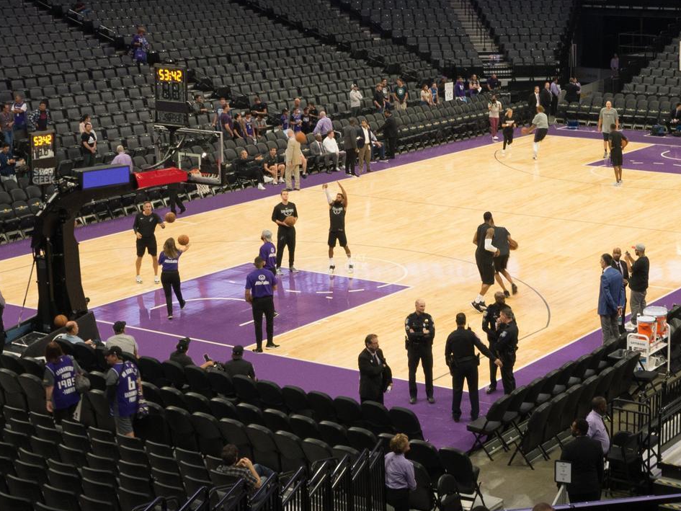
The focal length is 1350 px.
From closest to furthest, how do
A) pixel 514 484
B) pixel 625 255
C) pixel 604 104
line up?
pixel 514 484 < pixel 625 255 < pixel 604 104

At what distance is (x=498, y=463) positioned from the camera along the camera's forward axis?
13844mm

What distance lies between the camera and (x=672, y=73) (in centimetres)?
3801

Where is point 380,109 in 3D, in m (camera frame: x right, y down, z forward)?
(1.04, -3.76, 34.75)

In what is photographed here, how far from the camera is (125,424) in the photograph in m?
13.6

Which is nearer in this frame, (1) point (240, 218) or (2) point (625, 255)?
(2) point (625, 255)

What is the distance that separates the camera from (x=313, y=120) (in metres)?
32.3

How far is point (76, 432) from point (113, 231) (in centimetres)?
1293

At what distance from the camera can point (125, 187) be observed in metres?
18.5

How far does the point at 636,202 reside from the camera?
2625 cm

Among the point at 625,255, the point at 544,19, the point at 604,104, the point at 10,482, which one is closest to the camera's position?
the point at 10,482

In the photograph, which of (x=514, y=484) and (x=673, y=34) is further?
(x=673, y=34)

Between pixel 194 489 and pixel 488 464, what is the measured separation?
3.68m

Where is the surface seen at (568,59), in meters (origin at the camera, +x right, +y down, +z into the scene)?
(7.28, -6.30, 42.73)

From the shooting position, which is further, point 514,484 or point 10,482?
point 514,484

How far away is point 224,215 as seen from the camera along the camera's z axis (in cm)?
2657

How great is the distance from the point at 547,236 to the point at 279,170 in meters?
7.89

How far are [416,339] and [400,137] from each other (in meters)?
18.1

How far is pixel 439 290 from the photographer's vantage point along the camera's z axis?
2041 cm

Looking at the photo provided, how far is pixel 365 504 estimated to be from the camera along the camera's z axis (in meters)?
12.0

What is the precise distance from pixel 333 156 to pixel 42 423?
58.4 feet

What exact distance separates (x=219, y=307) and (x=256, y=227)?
5.35 m

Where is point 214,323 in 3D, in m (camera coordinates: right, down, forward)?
(-1.73, 0.95, 19.31)
